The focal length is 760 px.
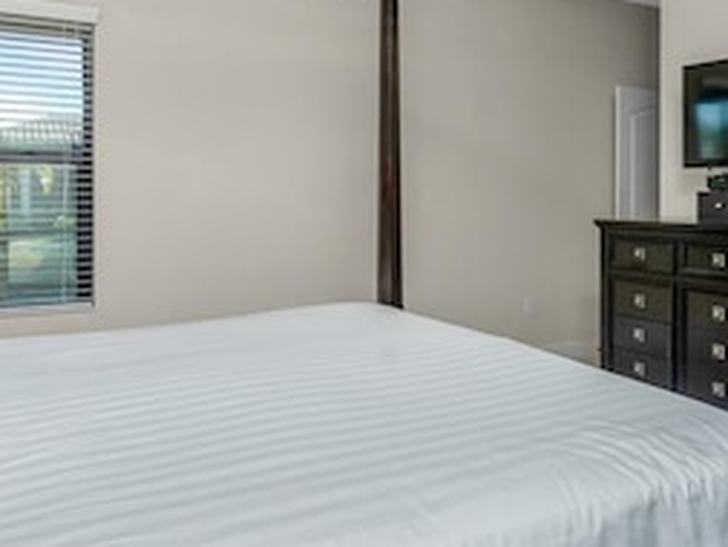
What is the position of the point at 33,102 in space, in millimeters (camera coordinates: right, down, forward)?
(-1512, -827, 3804)

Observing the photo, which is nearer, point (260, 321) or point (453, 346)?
point (453, 346)

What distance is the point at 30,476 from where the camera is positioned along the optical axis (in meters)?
1.29

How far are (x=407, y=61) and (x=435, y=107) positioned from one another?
35 cm

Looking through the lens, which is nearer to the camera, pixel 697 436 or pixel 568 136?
pixel 697 436

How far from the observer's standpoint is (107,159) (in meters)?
3.92

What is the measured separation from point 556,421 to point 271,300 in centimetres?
307

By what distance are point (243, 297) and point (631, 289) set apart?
80.6 inches

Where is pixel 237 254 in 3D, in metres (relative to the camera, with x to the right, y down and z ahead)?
(-0.64, -0.12, 4.24)

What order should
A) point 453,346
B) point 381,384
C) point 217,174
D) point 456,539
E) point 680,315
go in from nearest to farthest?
point 456,539, point 381,384, point 453,346, point 680,315, point 217,174

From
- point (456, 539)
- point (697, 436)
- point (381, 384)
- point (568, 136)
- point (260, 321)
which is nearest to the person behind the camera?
point (456, 539)

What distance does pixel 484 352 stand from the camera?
6.50ft

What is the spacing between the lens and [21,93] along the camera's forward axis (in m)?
3.79

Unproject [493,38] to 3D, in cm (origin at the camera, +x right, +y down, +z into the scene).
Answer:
(88, -157, 489)

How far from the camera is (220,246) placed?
13.8ft

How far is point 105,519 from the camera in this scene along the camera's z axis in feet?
3.63

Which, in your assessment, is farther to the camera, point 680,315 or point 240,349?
point 680,315

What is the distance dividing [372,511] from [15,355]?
4.96ft

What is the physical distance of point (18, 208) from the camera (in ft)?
12.6

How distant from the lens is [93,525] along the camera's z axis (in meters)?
1.09

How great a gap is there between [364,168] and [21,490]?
3459 millimetres

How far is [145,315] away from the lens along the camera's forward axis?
13.3ft

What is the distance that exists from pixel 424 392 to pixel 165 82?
2884 mm
